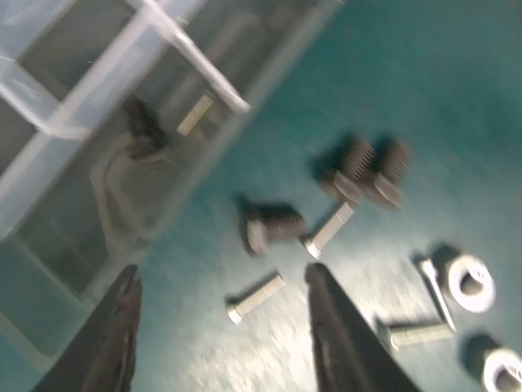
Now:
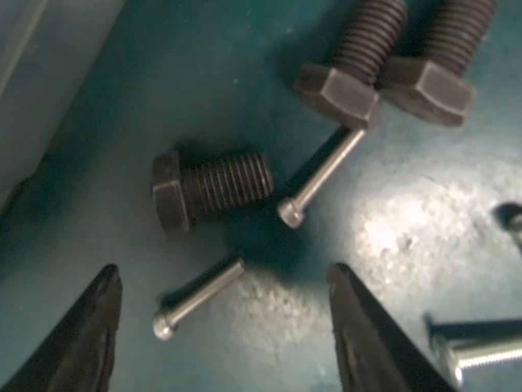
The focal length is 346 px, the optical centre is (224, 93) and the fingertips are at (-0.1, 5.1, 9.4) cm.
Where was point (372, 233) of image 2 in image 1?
[350, 265]
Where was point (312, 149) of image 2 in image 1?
[323, 214]
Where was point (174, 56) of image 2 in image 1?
[256, 155]
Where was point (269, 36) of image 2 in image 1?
[304, 152]
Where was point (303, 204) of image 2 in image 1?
[318, 244]
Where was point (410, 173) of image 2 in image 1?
[370, 233]
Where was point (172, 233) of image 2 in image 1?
[253, 255]
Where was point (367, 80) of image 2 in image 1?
[354, 181]
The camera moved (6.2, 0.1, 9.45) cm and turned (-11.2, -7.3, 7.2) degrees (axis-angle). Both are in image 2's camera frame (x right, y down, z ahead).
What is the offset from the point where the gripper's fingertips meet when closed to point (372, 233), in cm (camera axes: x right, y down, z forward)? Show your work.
Match in image 1: (350, 265)
Lens distortion: small, but non-square pixels can throw off triangulation
Estimated depth ≈ 10.6 cm
Right of the camera ≈ 4.5 cm
Down from the camera ≈ 4.0 cm
Offset = (right, down, depth) - fingertips = (4.5, 4.0, 10.6) - (-0.1, 5.1, 9.4) = (4.6, -1.1, 1.2) cm
If I closed now, would that point be between the fingertips? maybe
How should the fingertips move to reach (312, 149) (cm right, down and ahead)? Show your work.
Match in image 1: (323, 214)
Lens distortion: small
Without the rotation = (323, 214) rotated by (11.2, 7.3, -7.2) degrees = (378, 130)
Disparity in x = 378 - 312 = 66 px
Pixels from centre = 378 - 224 = 154 px
Depth = (focal length · move right - pixels from centre · move ahead) / disparity = (346 · 6.2 - 154 · 9.45) / 66 = (2145.2 - 1455.3) / 66 = 689.9 / 66 = 10.5 cm
Right of the camera = (x - centre x) · depth / focal length = (312 - 224) · 10.5 / 346 = 2.7 cm
Down from the camera = (y - centre y) · depth / focal length = (149 - 93) · 10.5 / 346 = 1.7 cm
Offset = (right, down, depth) - fingertips = (2.7, 1.7, 10.5) - (-0.1, 5.1, 9.4) = (2.8, -3.4, 1.1) cm
If I closed now, would that point be between the fingertips? no
